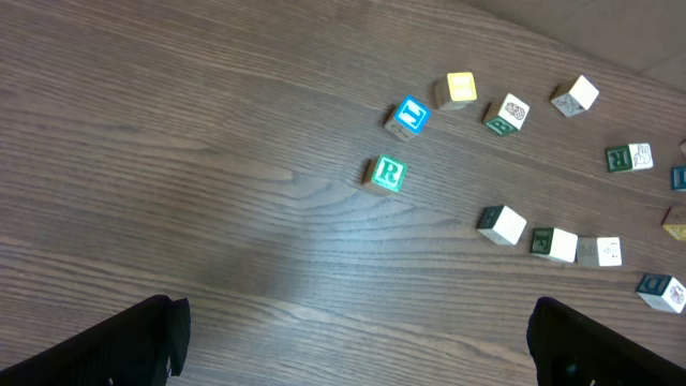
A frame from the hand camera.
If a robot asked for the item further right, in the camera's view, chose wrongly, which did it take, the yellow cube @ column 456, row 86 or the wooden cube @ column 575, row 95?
the yellow cube

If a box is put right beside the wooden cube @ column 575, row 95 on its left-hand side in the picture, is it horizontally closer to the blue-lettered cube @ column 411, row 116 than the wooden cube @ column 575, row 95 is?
yes

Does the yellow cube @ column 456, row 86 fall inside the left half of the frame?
no

